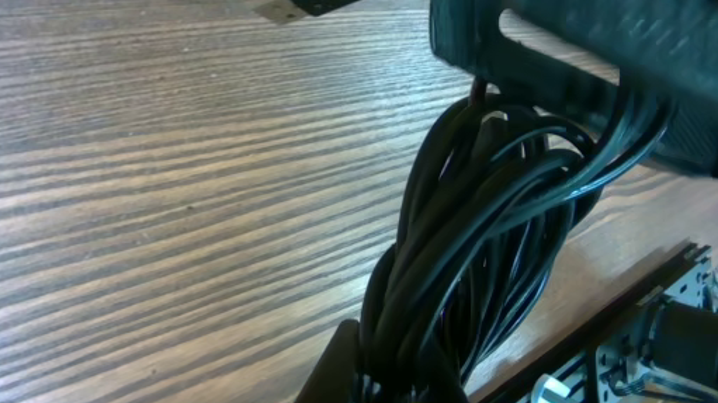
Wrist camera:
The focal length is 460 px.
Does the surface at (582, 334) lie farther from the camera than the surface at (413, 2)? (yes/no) Yes
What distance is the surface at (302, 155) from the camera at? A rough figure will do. 23 cm
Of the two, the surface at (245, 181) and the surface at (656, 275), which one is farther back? The surface at (656, 275)
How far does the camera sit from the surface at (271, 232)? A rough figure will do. 23 cm
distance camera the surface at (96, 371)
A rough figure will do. 20 cm
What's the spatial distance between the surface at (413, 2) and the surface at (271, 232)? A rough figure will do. 15 cm
